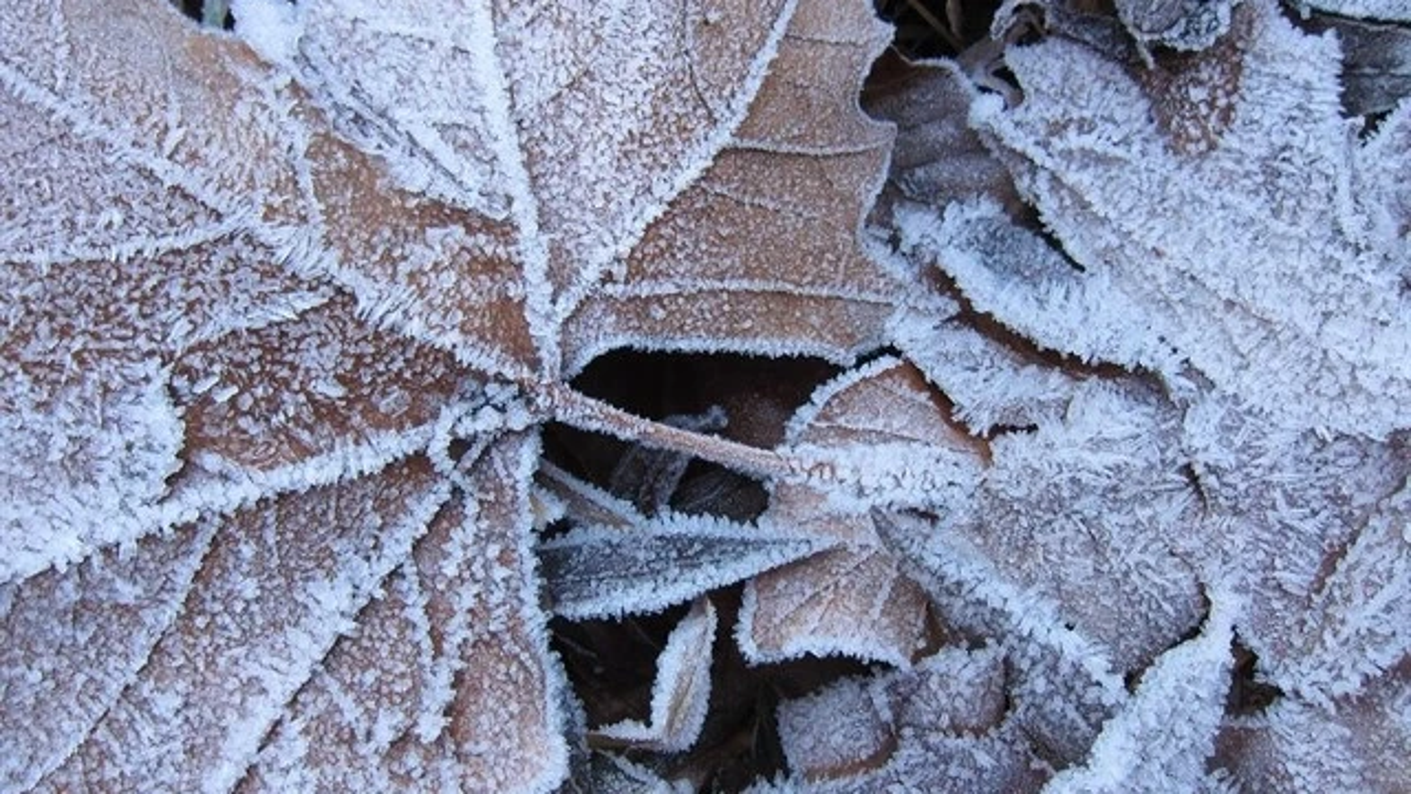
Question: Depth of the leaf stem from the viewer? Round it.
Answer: About 0.27m from the camera.

